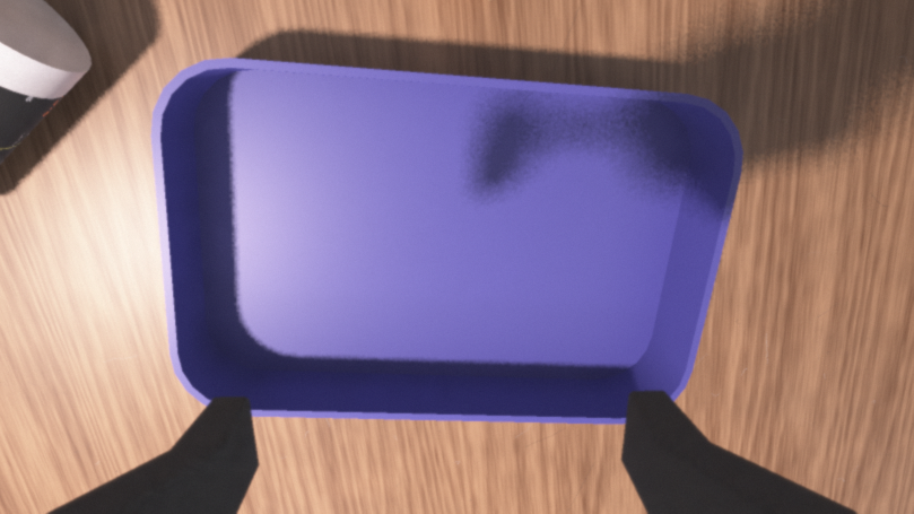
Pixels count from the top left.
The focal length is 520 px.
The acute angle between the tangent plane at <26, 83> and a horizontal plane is 65 deg.
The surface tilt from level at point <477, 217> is 0 deg.
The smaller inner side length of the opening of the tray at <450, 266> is 6.1 inches.
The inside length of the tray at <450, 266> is 9.6 inches.
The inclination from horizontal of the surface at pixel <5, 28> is 90 deg.
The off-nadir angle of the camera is 20 deg.
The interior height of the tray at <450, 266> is 1.4 inches.
